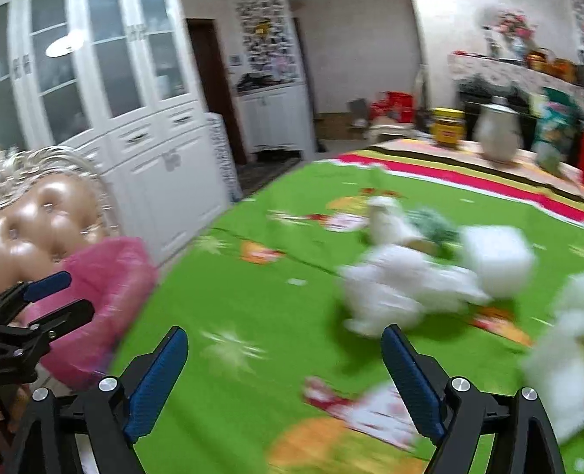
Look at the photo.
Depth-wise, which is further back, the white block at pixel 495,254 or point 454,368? The white block at pixel 495,254.
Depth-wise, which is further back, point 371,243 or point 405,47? Point 405,47.
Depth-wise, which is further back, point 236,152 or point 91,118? Point 236,152.
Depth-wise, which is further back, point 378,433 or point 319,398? Point 319,398.
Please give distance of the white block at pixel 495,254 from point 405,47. 382.3cm.
